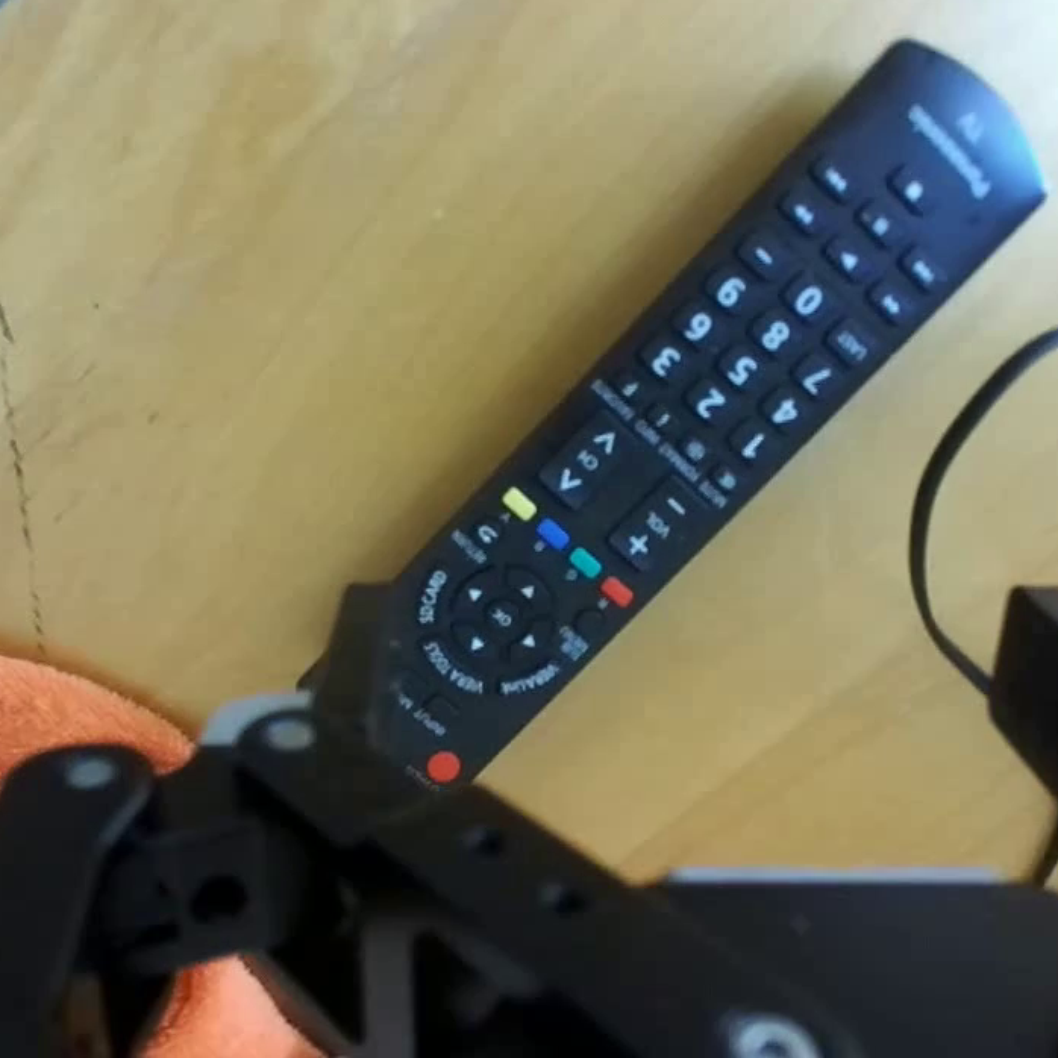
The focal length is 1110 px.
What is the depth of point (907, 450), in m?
0.29
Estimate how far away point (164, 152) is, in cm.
26.5
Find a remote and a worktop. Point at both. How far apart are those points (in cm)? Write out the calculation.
Remote: at (670, 405), depth ≈ 25.8 cm
Worktop: at (262, 270), depth ≈ 27.3 cm
Difference in the image plane ≈ 10.4 cm
Depth difference = 27.3 - 25.8 = 1.5 cm
Straight-line distance = sqrt(difference in the image plane^2 + depth difference^2) = sqrt(10.4^2 + 1.5^2) = 10.5 cm
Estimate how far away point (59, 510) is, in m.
0.29
